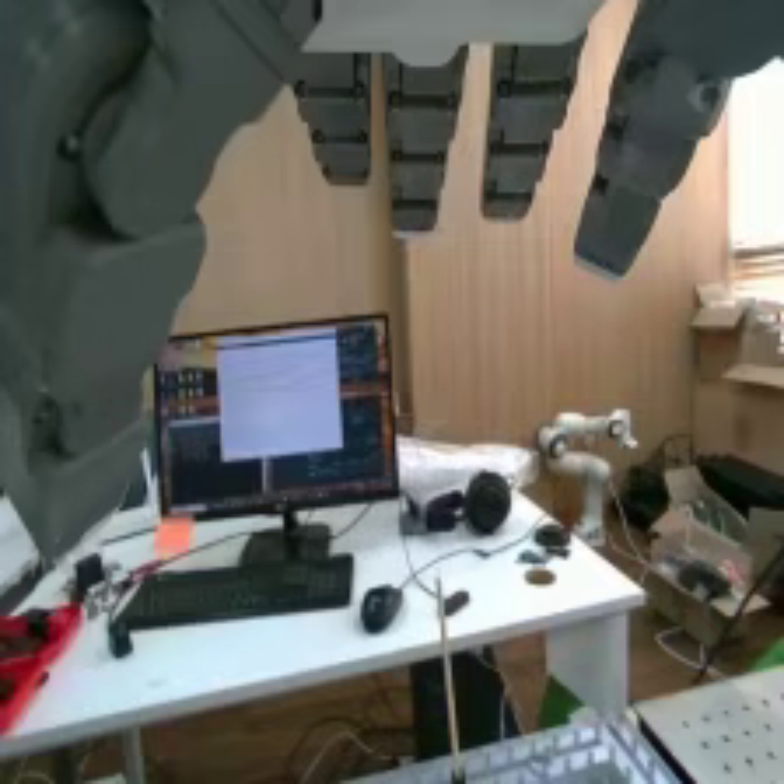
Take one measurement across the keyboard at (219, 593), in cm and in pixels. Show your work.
Physical span ≈ 42.8 cm
Endpoints: (132, 603), (352, 579)
Span in the image = √((352 − 132)² + (603 − 579)²) = 221 px
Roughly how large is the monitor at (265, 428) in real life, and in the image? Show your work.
Physical span ≈ 53.7 cm
Endpoints: (158, 439), (395, 415)
Span in the image = √((395 − 158)² + (439 − 415)²) = 238 px
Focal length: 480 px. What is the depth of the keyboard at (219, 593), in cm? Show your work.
Depth = focal length × physical span ÷ span in the image = 480 × 42.8 ÷ 221 = 93.0 cm
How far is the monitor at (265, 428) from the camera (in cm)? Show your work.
Depth = focal length × physical span ÷ span in the image = 480 × 53.7 ÷ 238 = 108.3 cm
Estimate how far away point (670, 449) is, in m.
3.091
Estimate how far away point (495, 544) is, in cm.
106.0
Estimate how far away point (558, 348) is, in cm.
285.0
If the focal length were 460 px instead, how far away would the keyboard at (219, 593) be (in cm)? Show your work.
Depth = focal length × physical span ÷ span in the image = 460 × 42.8 ÷ 221 = 89.1 cm
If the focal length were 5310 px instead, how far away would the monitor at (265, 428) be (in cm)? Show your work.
Depth = focal length × physical span ÷ span in the image = 5310 × 53.7 ÷ 238 = 1198.1 cm
